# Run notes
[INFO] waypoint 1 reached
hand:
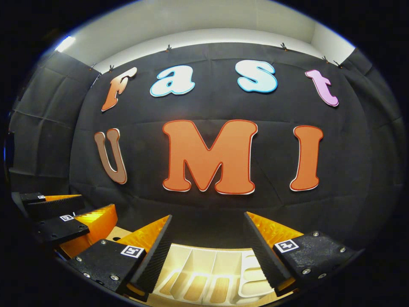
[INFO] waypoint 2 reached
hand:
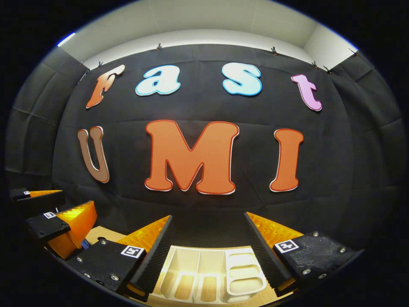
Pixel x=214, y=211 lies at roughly 47.0 centimetres from the camera.
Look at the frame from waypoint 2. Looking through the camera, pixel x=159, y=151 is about 46.1 centimetres away.
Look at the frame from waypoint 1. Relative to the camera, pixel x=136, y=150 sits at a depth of 50.0 centimetres.
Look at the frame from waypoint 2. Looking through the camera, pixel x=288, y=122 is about 44.3 centimetres away.
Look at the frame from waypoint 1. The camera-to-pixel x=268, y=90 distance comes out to 41.7 centimetres.
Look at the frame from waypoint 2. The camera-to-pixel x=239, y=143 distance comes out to 44.8 centimetres.
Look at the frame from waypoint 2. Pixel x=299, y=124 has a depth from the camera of 44.0 centimetres.
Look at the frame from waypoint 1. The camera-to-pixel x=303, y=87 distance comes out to 38.6 centimetres.
